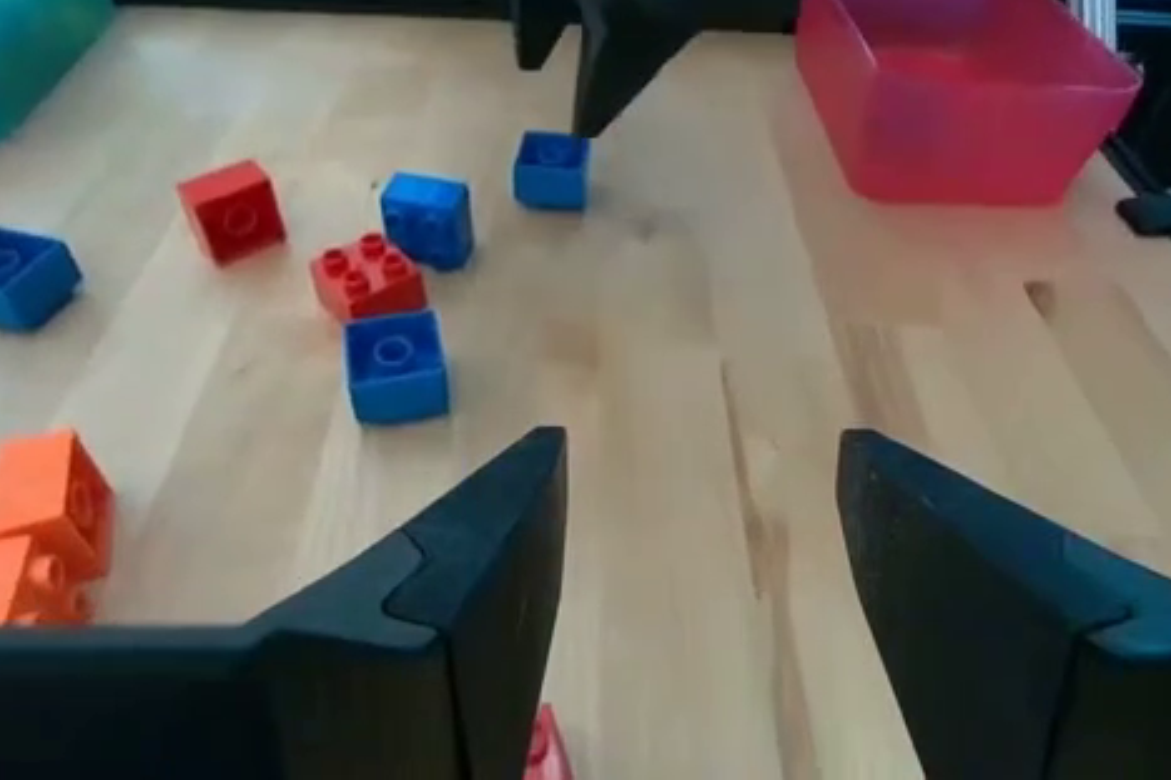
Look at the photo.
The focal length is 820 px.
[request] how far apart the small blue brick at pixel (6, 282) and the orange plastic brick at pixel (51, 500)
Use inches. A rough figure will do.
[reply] 5 inches.
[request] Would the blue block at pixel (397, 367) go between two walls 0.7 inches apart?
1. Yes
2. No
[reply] 2.
